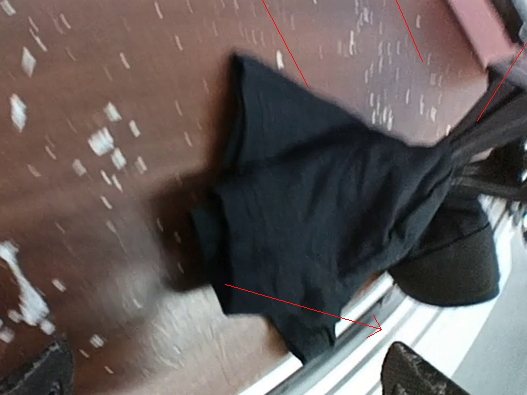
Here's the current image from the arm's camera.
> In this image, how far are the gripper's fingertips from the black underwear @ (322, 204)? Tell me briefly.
Measured at the fingertips, my distance to the black underwear @ (322, 204) is 9.1 centimeters.
